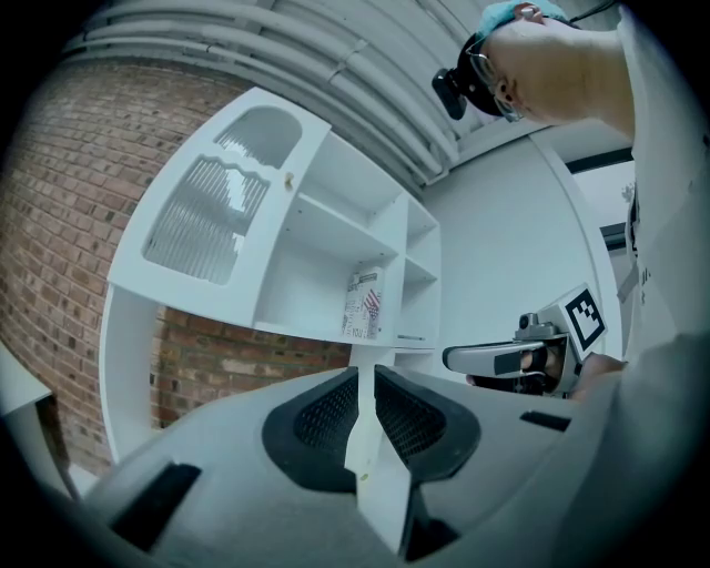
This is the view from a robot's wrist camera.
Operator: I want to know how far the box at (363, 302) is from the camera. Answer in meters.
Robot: 0.594
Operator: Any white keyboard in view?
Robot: No
